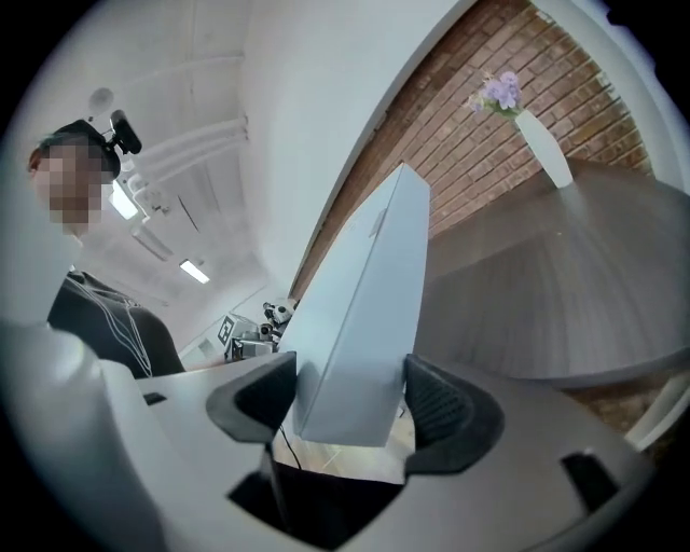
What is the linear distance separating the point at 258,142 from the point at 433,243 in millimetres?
1930

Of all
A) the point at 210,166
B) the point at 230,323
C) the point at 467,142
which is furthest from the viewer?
the point at 210,166

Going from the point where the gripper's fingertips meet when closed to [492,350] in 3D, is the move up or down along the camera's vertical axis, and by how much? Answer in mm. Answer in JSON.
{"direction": "down", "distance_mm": 80}

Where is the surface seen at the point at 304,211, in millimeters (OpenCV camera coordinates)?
(-406, -599, 1478)

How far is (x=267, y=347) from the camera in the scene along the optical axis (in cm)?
23.8

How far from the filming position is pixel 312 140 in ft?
3.00

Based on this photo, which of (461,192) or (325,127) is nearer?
(461,192)

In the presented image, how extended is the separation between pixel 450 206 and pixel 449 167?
0.20 m

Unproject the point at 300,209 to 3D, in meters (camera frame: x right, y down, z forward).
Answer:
(-0.459, -0.636, 1.506)

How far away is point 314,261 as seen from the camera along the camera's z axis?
7.535 feet

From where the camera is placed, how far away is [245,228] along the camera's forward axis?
130.89 inches

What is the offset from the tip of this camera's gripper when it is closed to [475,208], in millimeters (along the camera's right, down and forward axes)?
(649, -381, 549)

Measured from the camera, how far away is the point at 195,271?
2748mm

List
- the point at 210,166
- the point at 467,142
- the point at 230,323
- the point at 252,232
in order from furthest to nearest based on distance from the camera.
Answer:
the point at 252,232, the point at 210,166, the point at 467,142, the point at 230,323

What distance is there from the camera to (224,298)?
4027 millimetres

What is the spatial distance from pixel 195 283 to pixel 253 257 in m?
1.92

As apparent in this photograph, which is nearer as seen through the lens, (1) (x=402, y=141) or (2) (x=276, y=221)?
(1) (x=402, y=141)

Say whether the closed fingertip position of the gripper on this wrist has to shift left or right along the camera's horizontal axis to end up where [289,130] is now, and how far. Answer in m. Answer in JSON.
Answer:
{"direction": "left", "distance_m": 0.435}

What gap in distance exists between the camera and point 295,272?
2.72 m

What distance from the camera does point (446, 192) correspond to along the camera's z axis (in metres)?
0.72

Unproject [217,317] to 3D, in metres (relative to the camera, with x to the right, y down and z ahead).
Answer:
(-3.641, 1.213, 3.795)

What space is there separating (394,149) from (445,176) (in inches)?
12.75

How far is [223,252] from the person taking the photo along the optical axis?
3440mm

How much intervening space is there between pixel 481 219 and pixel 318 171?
3.468 feet

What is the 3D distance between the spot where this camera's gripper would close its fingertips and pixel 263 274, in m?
5.19

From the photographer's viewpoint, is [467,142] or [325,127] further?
[325,127]

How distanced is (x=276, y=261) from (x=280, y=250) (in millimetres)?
677
